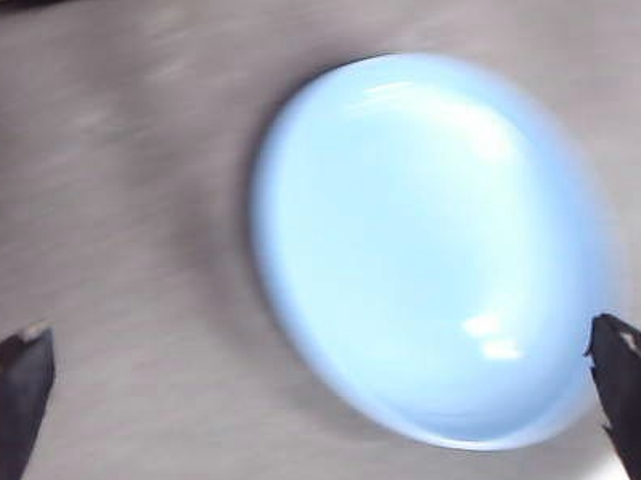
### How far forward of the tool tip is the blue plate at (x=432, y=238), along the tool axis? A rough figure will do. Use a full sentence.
Depth-wise, along the approach, the blue plate at (x=432, y=238) lies in front of the fingers by 10in.

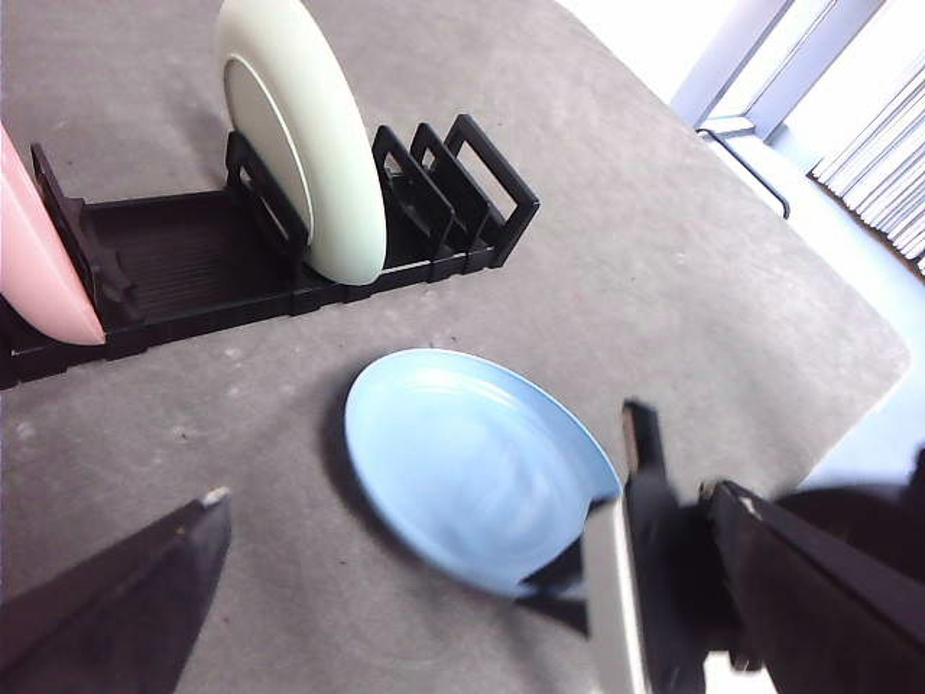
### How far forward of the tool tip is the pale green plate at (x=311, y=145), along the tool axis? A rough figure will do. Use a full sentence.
Depth-wise, along the approach, the pale green plate at (x=311, y=145) lies in front of the fingers by 10in.

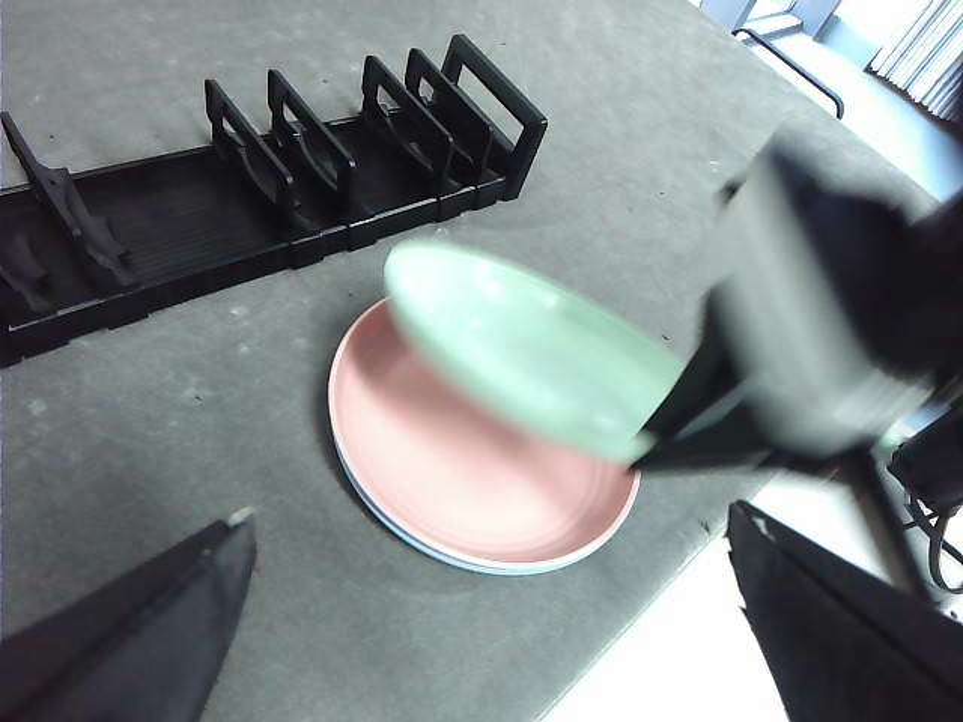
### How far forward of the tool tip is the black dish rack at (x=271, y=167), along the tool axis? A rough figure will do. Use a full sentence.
Depth-wise, along the approach, the black dish rack at (x=271, y=167) lies in front of the fingers by 14in.

